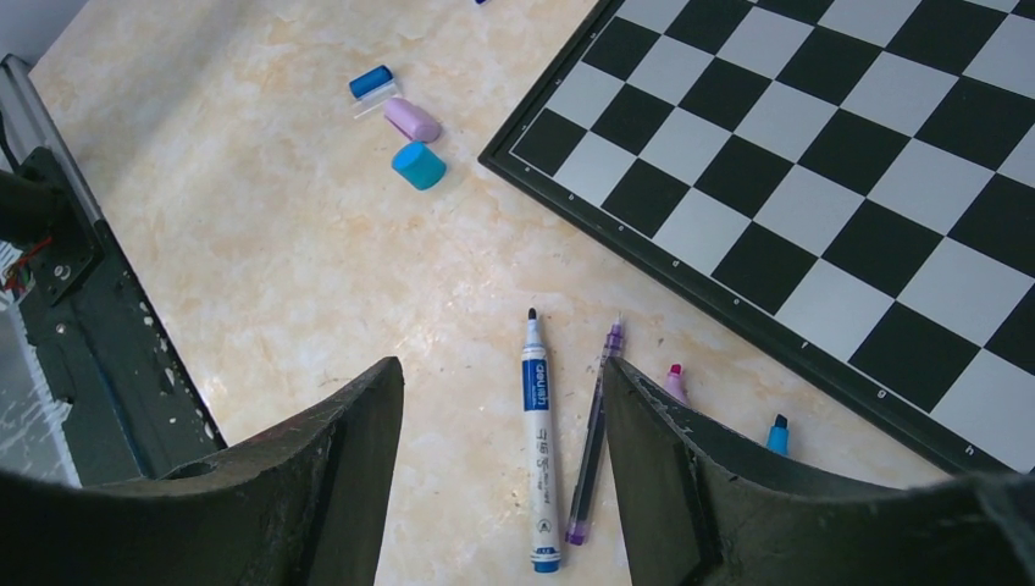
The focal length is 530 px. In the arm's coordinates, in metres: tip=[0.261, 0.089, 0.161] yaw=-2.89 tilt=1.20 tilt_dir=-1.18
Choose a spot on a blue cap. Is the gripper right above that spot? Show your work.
Blue cap: at (419, 164)
Going straight down, the gripper lands at: (603, 415)
Gap right in the picture ~ -0.107 m
Gap up in the picture ~ 0.162 m
Picture right, in the arm's axes = (cos(yaw), sin(yaw)) = (cos(-2.89), sin(-2.89)) = (-0.969, -0.249)
Picture up, in the arm's axes = (-sin(yaw), cos(yaw)) = (0.249, -0.969)
Move = gap right * picture right + gap up * picture up = -0.107 * (-0.969, -0.249) + 0.162 * (0.249, -0.969) = (0.144, -0.130) m
Target = tip + move = (0.261, 0.089) + (0.144, -0.130) = (0.405, -0.041) m
Distance to move = sqrt(0.144**2 + (-0.130)**2) = 0.194 m
Lined up (within 0.02 m)? 0.194 >= 0.02, so no
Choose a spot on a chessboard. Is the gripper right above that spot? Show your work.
Chessboard: at (781, 143)
Going straight down, the gripper lands at: (603, 415)
Gap right in the picture ~ 0.103 m
Gap up in the picture ~ 0.129 m
Picture right, in the arm's axes = (cos(yaw), sin(yaw)) = (cos(-2.89), sin(-2.89)) = (-0.969, -0.249)
Picture up, in the arm's axes = (-sin(yaw), cos(yaw)) = (0.249, -0.969)
Move = gap right * picture right + gap up * picture up = 0.103 * (-0.969, -0.249) + 0.129 * (0.249, -0.969) = (-0.068, -0.151) m
Target = tip + move = (0.261, 0.089) + (-0.068, -0.151) = (0.193, -0.062) m
Distance to move = sqrt((-0.068)**2 + (-0.151)**2) = 0.166 m
Lined up (within 0.02 m)? 0.166 >= 0.02, so no
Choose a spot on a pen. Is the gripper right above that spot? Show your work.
Pen: at (576, 534)
Going straight down, the gripper lands at: (603, 415)
Gap right in the picture ~ -0.015 m
Gap up in the picture ~ -0.059 m
Picture right, in the arm's axes = (cos(yaw), sin(yaw)) = (cos(-2.89), sin(-2.89)) = (-0.969, -0.249)
Picture up, in the arm's axes = (-sin(yaw), cos(yaw)) = (0.249, -0.969)
Move = gap right * picture right + gap up * picture up = -0.015 * (-0.969, -0.249) + (-0.059) * (0.249, -0.969) = (0.000, 0.061) m
Target = tip + move = (0.261, 0.089) + (0.000, 0.061) = (0.261, 0.150) m
Distance to move = sqrt(0.000**2 + 0.061**2) = 0.061 m
Lined up (within 0.02 m)? 0.061 >= 0.02, so no
